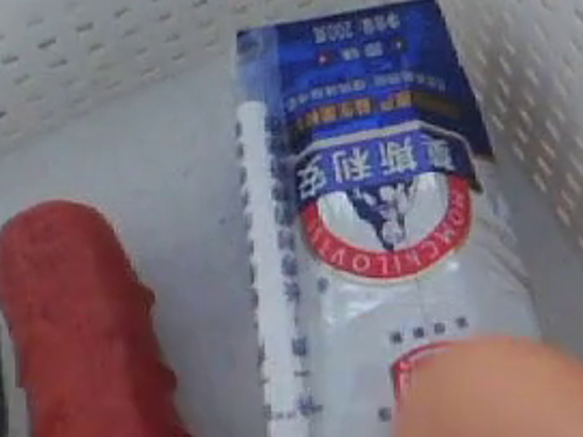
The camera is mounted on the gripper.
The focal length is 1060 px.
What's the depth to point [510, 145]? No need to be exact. 0.25 metres from the camera.
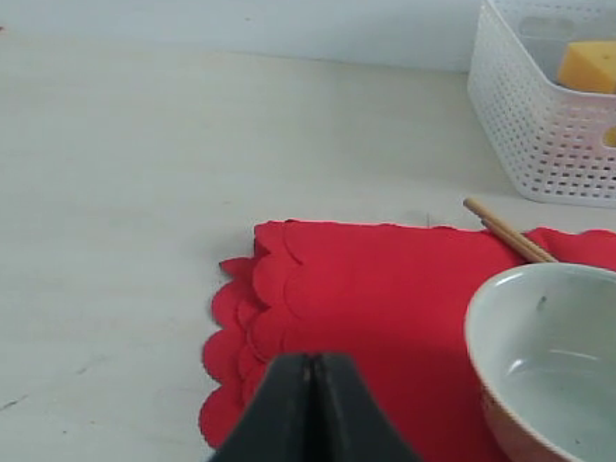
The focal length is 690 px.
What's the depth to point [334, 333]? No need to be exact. 0.36 metres from the camera.
